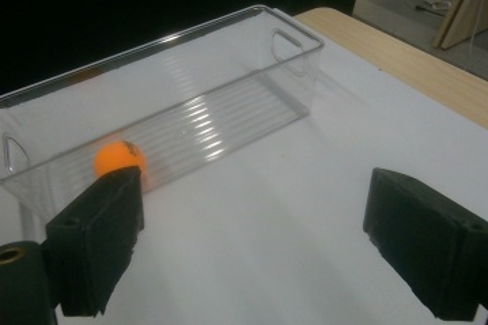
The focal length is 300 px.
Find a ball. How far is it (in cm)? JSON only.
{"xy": [116, 158], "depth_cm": 21.3}
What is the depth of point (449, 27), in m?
1.377
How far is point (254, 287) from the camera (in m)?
0.195
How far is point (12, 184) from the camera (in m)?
0.184
